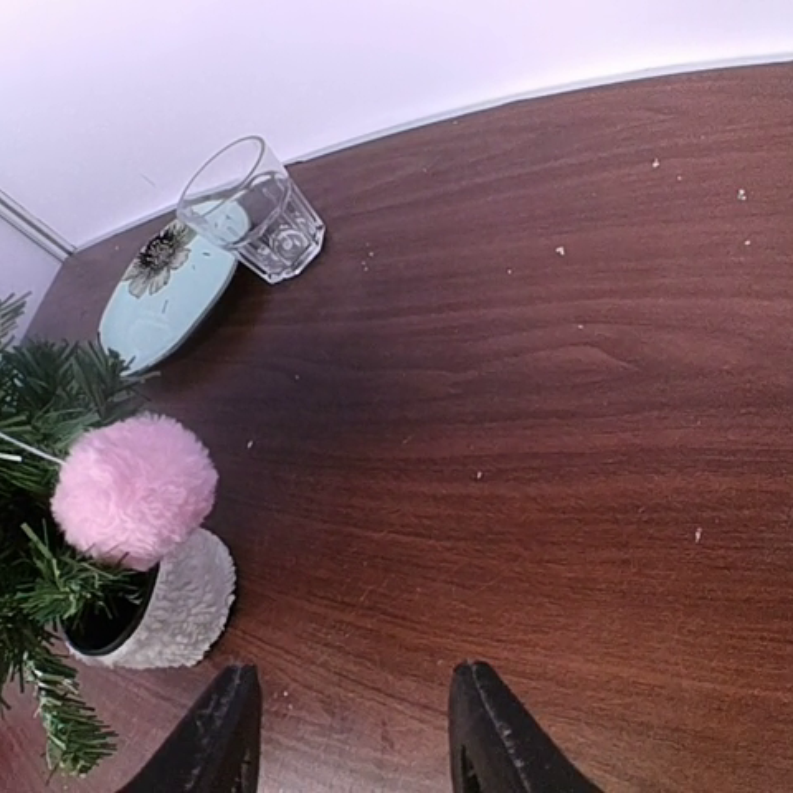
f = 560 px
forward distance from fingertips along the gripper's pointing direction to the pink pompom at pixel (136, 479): 0.08m
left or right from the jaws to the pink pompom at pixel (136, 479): Left
